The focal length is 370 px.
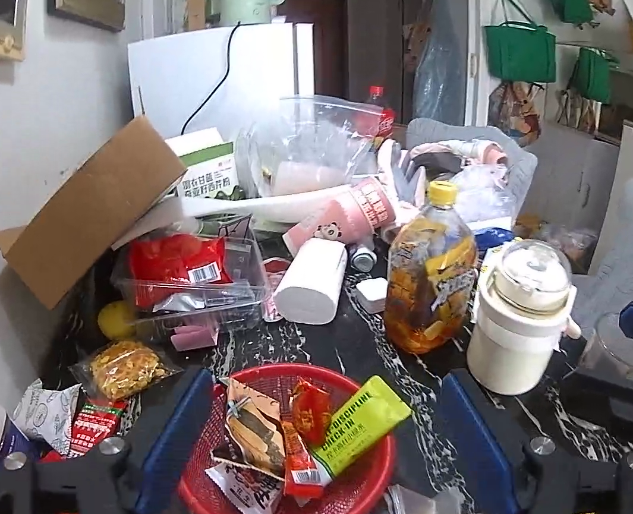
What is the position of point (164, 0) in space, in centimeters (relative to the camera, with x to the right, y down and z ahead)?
(-64.8, -110.0, 117.1)

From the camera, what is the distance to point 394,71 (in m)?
2.86

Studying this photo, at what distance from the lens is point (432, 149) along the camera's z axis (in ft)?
2.35

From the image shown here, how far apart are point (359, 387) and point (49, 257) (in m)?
0.35

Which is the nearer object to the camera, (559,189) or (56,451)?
(56,451)

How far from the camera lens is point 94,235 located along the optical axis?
34.5 centimetres

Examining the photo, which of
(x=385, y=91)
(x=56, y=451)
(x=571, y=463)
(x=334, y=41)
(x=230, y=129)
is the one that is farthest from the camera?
(x=334, y=41)

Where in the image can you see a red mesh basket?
[355,503]

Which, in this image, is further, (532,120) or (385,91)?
(385,91)

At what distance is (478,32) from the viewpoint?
1559 millimetres

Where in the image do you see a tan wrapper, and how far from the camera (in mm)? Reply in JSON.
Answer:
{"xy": [254, 431], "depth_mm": 265}

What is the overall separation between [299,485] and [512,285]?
252 mm

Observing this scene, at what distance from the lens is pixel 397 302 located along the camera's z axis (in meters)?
0.40

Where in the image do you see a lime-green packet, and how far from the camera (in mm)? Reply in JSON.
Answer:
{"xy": [361, 422], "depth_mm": 276}

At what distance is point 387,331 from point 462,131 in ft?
2.01

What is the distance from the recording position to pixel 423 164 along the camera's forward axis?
0.75m

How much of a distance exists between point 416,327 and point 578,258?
1689mm

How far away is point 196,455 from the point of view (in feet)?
0.88

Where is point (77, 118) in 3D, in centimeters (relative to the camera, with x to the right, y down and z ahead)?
(-51.9, -30.7, 62.9)

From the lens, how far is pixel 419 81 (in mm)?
1997

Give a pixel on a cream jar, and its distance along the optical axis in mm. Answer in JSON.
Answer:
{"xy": [519, 336], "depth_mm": 295}
